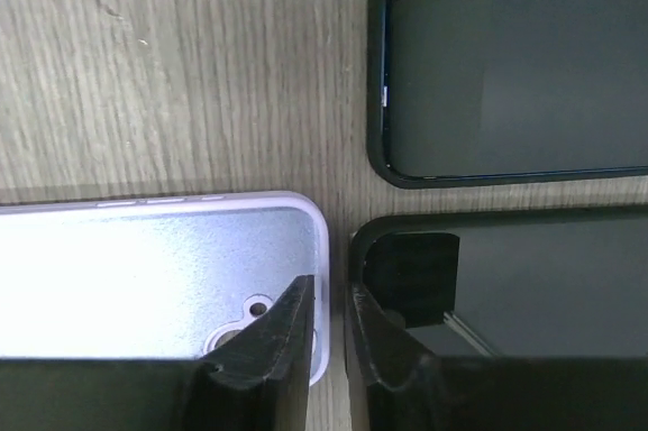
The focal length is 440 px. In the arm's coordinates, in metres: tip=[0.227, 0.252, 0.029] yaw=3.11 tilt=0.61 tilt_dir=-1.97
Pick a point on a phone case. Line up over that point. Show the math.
Phone case: pixel (139, 277)
Spot straight below the gripper: (322, 281)
Gap right in the picture ≈ -0.062 m
Gap up in the picture ≈ 0.004 m
Picture right, in the arm's axes = (cos(yaw), sin(yaw)) = (cos(3.11), sin(3.11)) = (-1.000, 0.032)
Picture up, in the arm's axes = (-sin(yaw), cos(yaw)) = (-0.032, -1.000)
Move = gap right × picture right + gap up × picture up = -0.062 × (-1.000, 0.032) + 0.004 × (-0.032, -1.000) = (0.062, -0.006) m
Target = tip + move = (0.227, 0.252) + (0.062, -0.006) = (0.289, 0.246) m
Length of the move = √(0.062² + (-0.006)²) = 0.062 m
Already lined up (within 0.02 m)? 0.062 ≥ 0.02, so no
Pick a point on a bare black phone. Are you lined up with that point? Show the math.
Bare black phone: pixel (521, 74)
Spot straight below the gripper: (322, 281)
Gap right in the picture ≈ 0.064 m
Gap up in the picture ≈ 0.071 m
Picture right, in the arm's axes = (cos(yaw), sin(yaw)) = (cos(3.11), sin(3.11)) = (-1.000, 0.032)
Picture up, in the arm's axes = (-sin(yaw), cos(yaw)) = (-0.032, -1.000)
Move = gap right × picture right + gap up × picture up = 0.064 × (-1.000, 0.032) + 0.071 × (-0.032, -1.000) = (-0.066, -0.069) m
Target = tip + move = (0.227, 0.252) + (-0.066, -0.069) = (0.161, 0.183) m
Length of the move = √((-0.066)² + (-0.069)²) = 0.095 m
Lined up (within 0.02 m)? 0.095 ≥ 0.02, so no
